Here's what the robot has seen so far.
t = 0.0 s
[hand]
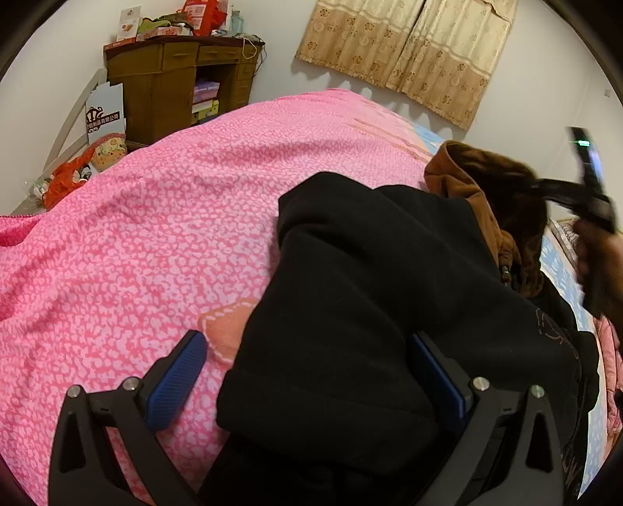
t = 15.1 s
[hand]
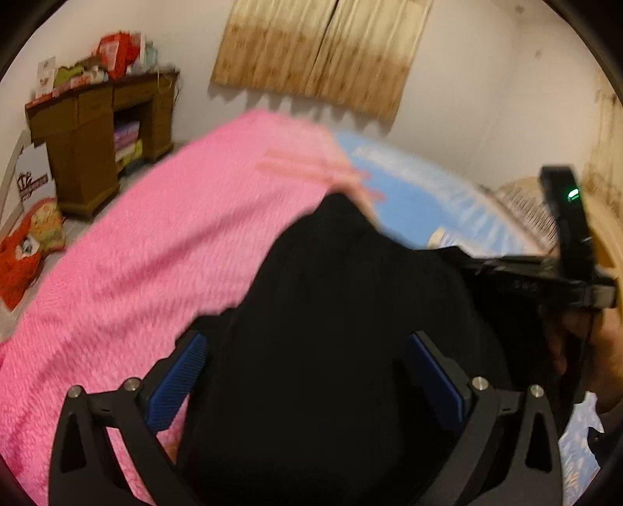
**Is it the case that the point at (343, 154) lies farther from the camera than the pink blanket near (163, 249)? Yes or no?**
Yes

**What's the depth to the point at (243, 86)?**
1329mm

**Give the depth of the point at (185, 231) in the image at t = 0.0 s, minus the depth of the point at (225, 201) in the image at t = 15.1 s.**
-158mm

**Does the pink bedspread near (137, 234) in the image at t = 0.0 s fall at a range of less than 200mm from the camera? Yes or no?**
Yes

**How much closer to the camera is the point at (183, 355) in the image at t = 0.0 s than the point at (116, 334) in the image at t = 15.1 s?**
48mm

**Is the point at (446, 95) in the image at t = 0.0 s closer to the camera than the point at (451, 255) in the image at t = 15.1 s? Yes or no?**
No

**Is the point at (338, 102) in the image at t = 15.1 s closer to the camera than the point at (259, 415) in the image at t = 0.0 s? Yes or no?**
No

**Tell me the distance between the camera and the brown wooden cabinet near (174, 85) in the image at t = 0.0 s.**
830mm

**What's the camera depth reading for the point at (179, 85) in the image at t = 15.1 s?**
1275mm

